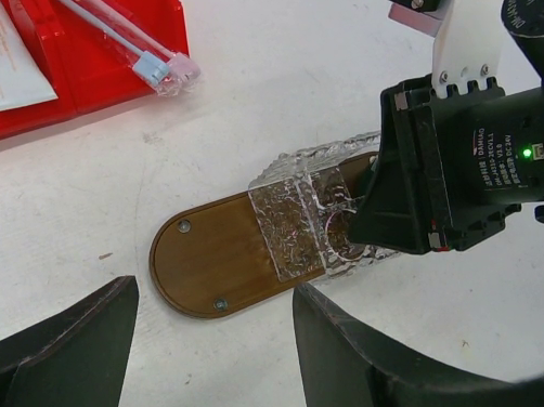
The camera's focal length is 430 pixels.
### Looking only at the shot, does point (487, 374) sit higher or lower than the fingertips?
In the shot, point (487, 374) appears lower than the fingertips.

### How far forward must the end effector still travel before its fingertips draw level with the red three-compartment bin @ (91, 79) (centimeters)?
The approach-axis offset between the TCP and the red three-compartment bin is 26.8 centimetres.

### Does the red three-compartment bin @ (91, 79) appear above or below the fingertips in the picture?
The red three-compartment bin @ (91, 79) appears above the fingertips in the picture.

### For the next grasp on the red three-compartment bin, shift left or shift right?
Relative to the gripper, the red three-compartment bin is on the left.

